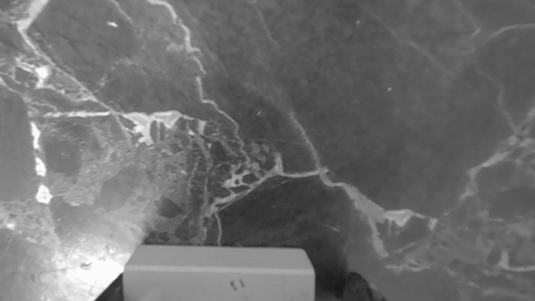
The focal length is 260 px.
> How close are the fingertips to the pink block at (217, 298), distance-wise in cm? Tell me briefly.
Estimated at 1.3 cm.
